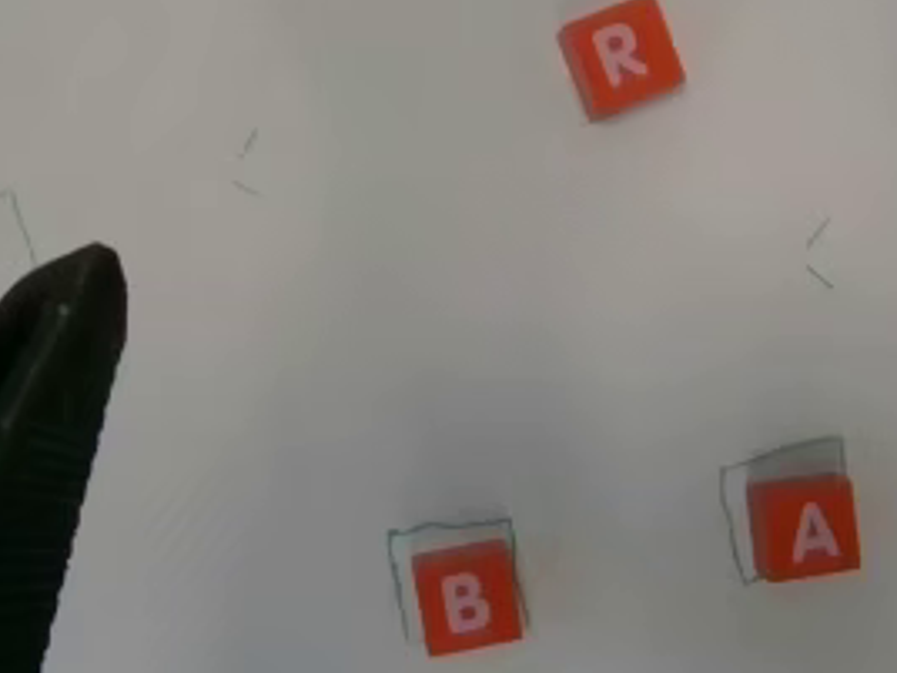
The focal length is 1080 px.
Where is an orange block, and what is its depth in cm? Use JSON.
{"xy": [470, 574], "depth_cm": 33.1}
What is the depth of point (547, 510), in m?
0.347
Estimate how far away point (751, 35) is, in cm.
34.8
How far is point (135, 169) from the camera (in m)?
0.335
